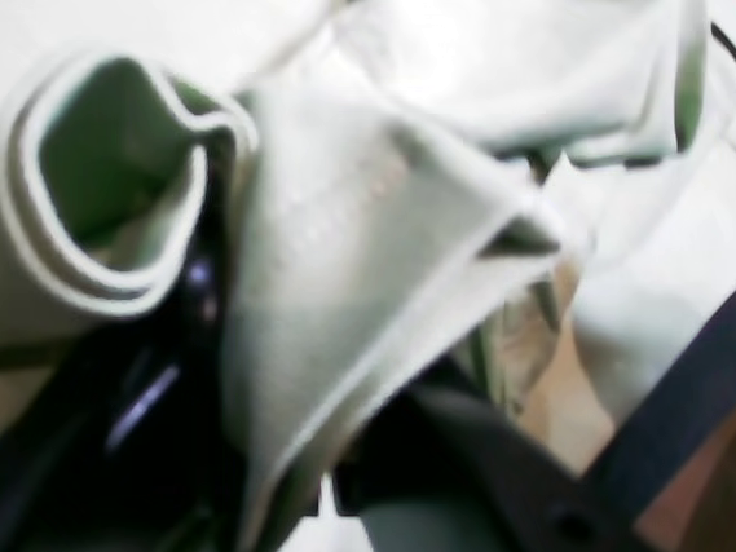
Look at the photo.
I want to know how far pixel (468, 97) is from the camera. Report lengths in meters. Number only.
0.221

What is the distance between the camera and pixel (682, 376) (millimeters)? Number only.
321

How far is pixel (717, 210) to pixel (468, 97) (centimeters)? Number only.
17.7

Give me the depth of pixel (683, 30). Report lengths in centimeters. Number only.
26.7

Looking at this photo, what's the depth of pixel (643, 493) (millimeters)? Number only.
297

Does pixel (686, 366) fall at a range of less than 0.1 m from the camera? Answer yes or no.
No

